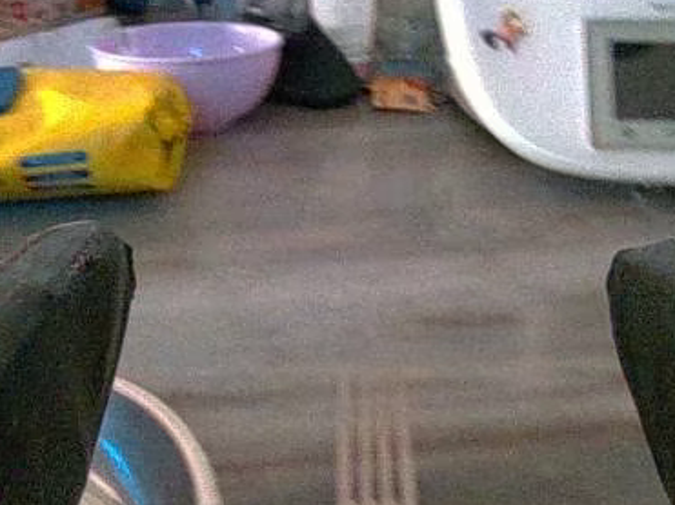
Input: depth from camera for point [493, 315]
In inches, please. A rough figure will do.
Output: 12 in
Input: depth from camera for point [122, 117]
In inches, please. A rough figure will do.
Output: 14 in
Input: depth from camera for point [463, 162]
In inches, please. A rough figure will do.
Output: 18 in
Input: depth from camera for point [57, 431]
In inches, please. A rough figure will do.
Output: 3 in
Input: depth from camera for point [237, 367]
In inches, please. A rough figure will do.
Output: 11 in
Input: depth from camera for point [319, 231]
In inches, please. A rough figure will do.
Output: 15 in
